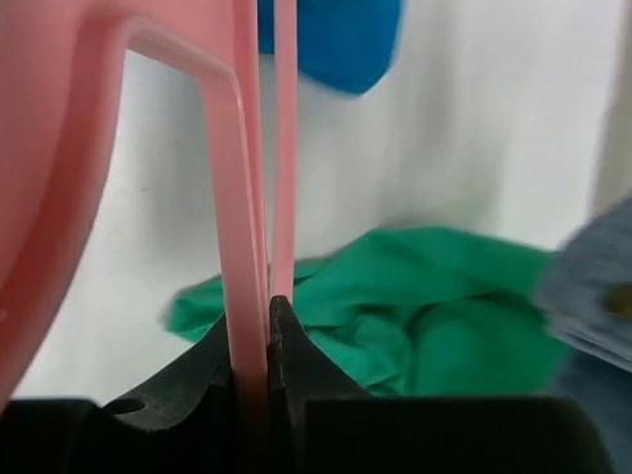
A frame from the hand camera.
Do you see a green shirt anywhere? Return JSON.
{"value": true}

